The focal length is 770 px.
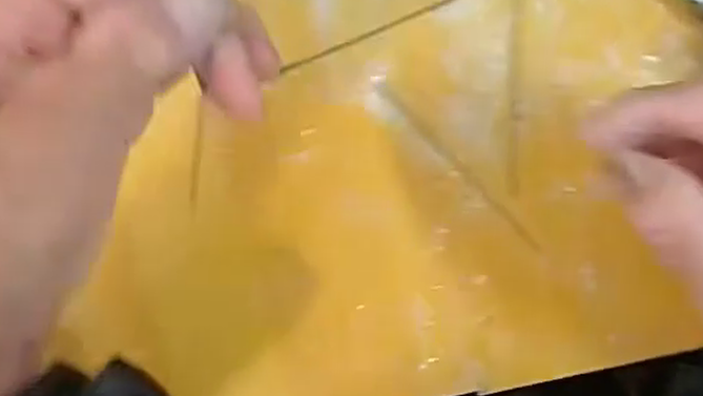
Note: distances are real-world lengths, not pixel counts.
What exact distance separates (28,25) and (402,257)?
15.7 centimetres

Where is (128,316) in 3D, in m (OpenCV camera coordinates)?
(-0.089, 0.050, 0.335)

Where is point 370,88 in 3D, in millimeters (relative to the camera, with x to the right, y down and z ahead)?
(9, -43, 313)

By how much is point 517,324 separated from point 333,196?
0.300 ft

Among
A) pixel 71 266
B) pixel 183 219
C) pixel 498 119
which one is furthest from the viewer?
pixel 183 219

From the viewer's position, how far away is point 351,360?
1.045 ft

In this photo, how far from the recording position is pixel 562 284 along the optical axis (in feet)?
0.980

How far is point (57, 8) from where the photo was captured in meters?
0.215

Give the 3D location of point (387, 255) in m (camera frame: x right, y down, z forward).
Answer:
(0.016, 0.024, 0.316)

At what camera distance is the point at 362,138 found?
316mm

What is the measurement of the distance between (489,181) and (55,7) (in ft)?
0.531

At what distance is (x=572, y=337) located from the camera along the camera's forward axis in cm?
29.6

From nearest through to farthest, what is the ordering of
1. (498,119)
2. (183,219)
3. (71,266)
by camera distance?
(71,266), (498,119), (183,219)

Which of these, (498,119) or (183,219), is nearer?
(498,119)

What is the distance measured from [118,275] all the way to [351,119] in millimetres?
116

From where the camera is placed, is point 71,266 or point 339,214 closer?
point 71,266

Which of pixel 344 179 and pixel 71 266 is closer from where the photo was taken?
pixel 71 266

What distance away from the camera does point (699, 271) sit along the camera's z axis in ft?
0.663

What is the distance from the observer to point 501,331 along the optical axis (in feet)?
0.995

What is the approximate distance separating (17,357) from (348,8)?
171mm

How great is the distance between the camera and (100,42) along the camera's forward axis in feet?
0.674

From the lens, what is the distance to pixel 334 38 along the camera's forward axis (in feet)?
1.036
